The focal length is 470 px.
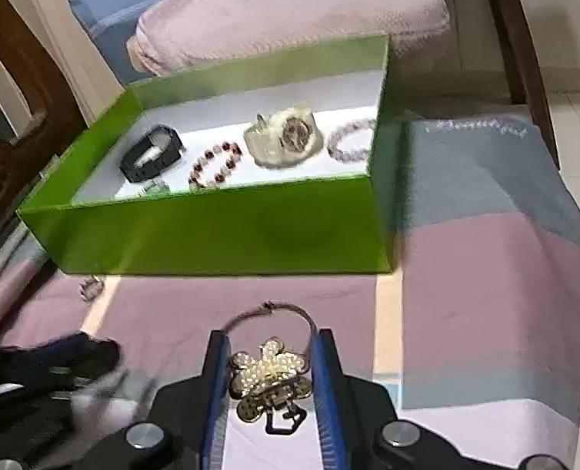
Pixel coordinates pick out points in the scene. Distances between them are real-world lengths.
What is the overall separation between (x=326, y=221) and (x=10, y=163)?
11.72 inches

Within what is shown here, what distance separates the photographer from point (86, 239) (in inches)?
12.92

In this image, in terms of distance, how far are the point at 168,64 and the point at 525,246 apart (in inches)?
16.77

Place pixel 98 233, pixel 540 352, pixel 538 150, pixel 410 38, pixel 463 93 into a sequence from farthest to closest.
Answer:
pixel 463 93
pixel 410 38
pixel 538 150
pixel 98 233
pixel 540 352

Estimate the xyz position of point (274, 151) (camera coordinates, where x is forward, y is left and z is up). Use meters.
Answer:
(0.380, 0.013, 0.067)

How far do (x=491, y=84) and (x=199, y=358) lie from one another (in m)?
1.14

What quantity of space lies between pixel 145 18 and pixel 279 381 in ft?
1.95

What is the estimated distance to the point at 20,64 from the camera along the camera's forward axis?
1.281ft

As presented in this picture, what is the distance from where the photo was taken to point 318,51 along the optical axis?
15.68 inches

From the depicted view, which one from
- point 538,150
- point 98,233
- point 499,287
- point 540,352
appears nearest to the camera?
point 540,352

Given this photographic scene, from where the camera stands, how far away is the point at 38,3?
1.18 metres

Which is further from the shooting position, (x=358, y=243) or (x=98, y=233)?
(x=98, y=233)

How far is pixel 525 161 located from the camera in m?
0.33

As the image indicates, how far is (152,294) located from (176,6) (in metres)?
0.48

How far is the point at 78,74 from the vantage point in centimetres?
135.9

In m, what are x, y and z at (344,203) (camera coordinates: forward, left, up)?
(0.248, -0.028, 0.016)

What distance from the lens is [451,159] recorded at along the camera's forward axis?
333mm

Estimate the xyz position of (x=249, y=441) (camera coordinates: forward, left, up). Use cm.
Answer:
(22.4, 2.0, -10.5)

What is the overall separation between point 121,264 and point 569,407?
31.0 cm

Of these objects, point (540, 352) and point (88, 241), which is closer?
point (540, 352)

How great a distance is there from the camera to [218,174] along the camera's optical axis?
0.40 metres

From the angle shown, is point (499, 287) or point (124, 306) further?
point (124, 306)

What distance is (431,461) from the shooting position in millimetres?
72
